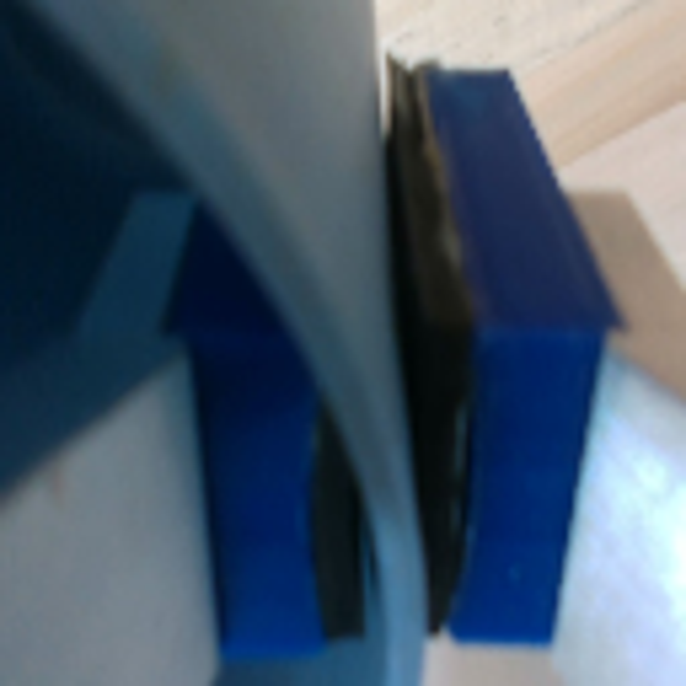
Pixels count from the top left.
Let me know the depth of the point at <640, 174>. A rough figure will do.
About 28 centimeters.
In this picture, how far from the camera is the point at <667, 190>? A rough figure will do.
About 28 centimeters.
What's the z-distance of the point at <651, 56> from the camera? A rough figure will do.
About 25 centimeters.
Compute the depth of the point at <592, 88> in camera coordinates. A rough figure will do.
About 26 centimeters.
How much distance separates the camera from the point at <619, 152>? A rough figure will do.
About 27 centimeters.
